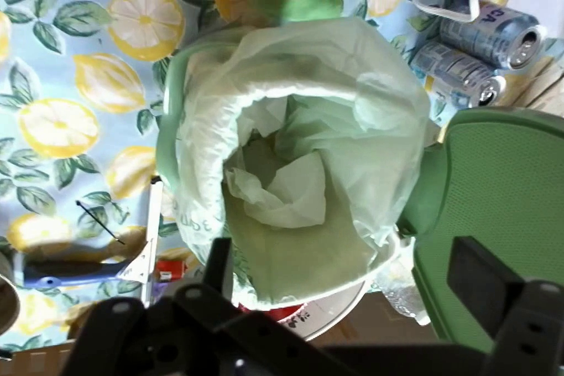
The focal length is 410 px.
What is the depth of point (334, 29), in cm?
28.7
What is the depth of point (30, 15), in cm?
38.0
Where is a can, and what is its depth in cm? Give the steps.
Location: (501, 37)
Opposite edges: (443, 18), (540, 49)
Span in pixels = √((540 − 443)² + (49 − 18)²) = 102 px
Physical span ≈ 12.4 cm
Depth = focal length × physical span / span in pixels = 410 × 12.4 / 102 = 49.8 cm
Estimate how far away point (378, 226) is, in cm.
39.8
